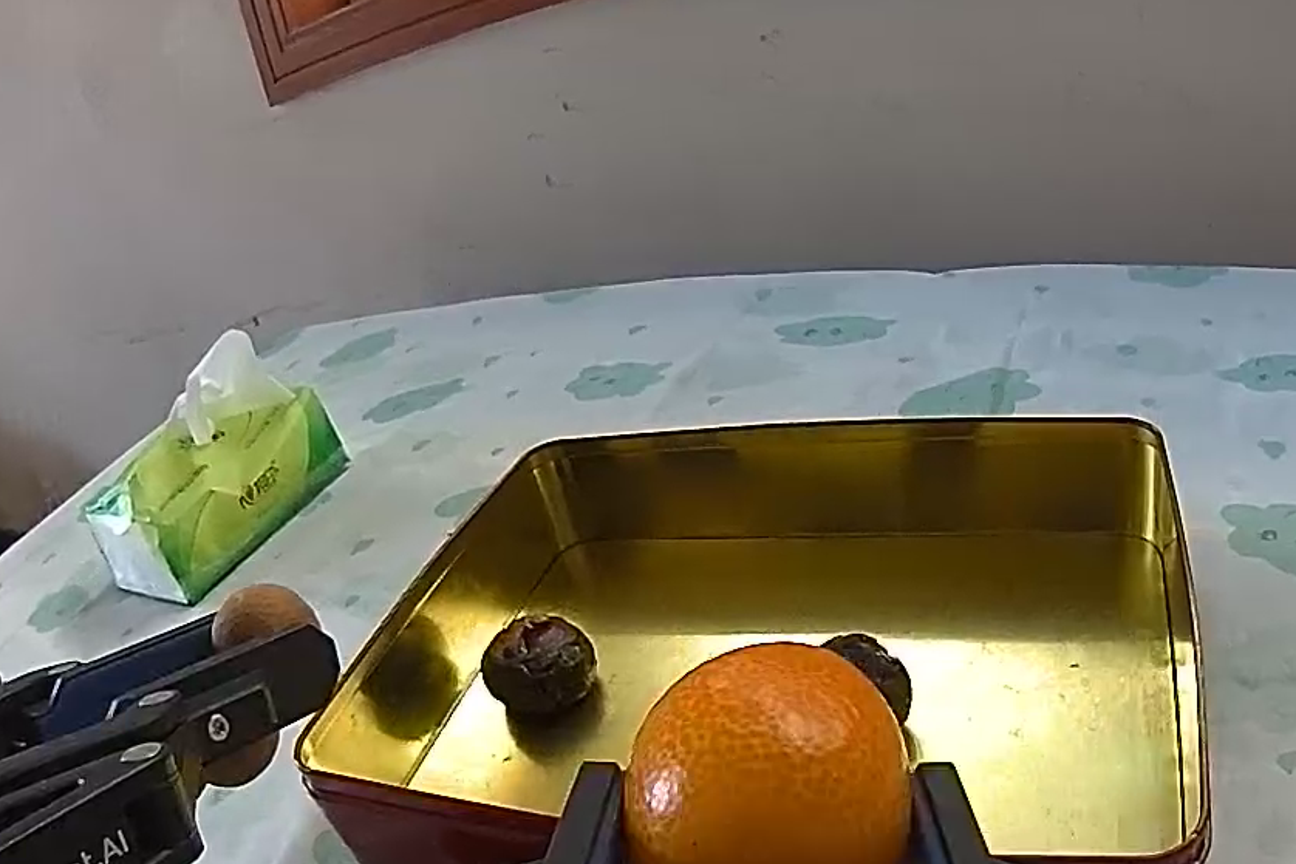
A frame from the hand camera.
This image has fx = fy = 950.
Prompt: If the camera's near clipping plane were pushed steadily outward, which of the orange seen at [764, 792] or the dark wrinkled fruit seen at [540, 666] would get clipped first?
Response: the orange

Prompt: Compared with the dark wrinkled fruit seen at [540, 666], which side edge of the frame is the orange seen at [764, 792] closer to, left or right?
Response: right

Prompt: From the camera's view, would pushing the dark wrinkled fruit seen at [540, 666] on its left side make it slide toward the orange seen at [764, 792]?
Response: yes

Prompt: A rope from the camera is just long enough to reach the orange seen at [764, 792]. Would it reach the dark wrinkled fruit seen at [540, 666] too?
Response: no

